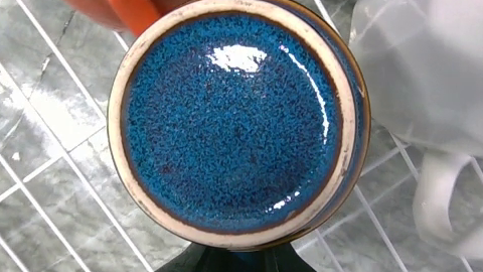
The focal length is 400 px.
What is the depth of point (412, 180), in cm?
22.7
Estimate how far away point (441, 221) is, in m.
0.15
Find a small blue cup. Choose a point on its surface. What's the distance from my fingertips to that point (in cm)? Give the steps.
Where the fingertips would meet: at (244, 229), depth ≈ 14.9 cm
Small blue cup: at (235, 117), depth ≈ 8.6 cm
Ahead = object depth − fingertip depth = 8.6 − 14.9 = -6.3 cm
Right of the fingertips ≈ 0.0 cm
Down from the fingertips ≈ -3.2 cm
Distance = √(ahead² + right² + down²) = √((-6.3)² + 0.0² + (-3.2)²) = 7.1 cm
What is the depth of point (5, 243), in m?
0.24
